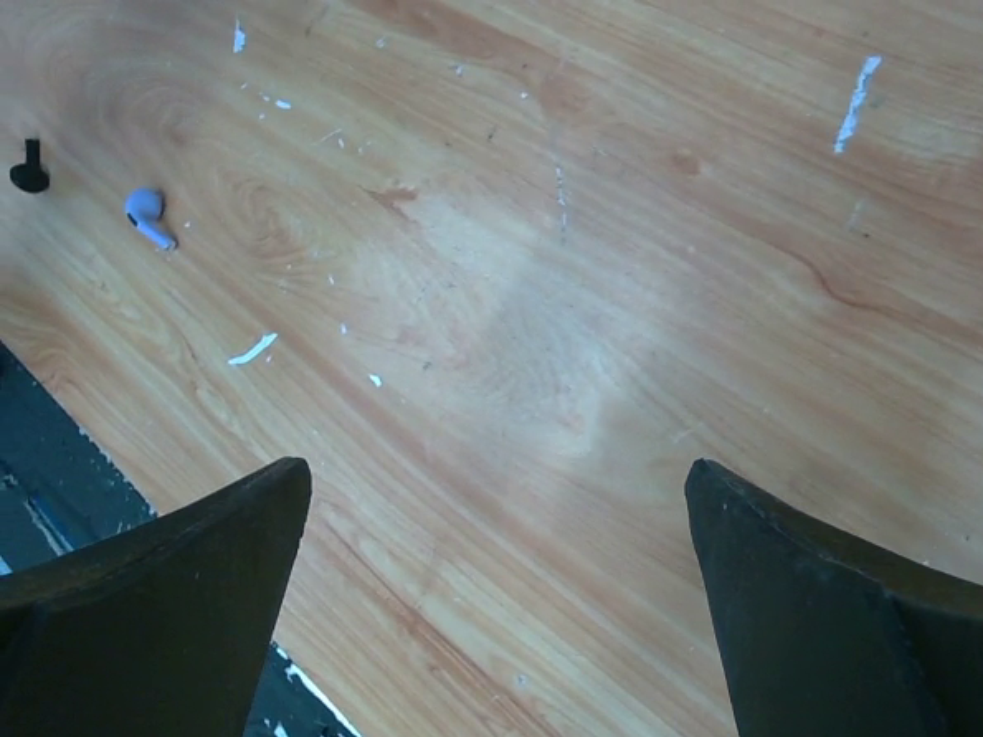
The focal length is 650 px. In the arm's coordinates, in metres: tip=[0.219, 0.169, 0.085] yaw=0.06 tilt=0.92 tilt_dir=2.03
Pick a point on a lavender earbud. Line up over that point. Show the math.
Lavender earbud: at (144, 205)
Spot straight below the gripper: (603, 442)
Offset right in the picture ≈ -0.226 m
Offset up in the picture ≈ 0.101 m
Picture right, in the arm's axes = (cos(yaw), sin(yaw)) = (cos(0.06), sin(0.06)) = (0.998, 0.060)
Picture up, in the arm's axes = (-sin(yaw), cos(yaw)) = (-0.060, 0.998)
Move = offset right × picture right + offset up × picture up = -0.226 × (0.998, 0.060) + 0.101 × (-0.060, 0.998) = (-0.232, 0.087) m
Goal = tip + move = (0.219, 0.169) + (-0.232, 0.087) = (-0.013, 0.256) m
Distance to move = √((-0.232)² + 0.087²) = 0.248 m
Lined up already (within 0.02 m)? 0.248 ≥ 0.02, so no
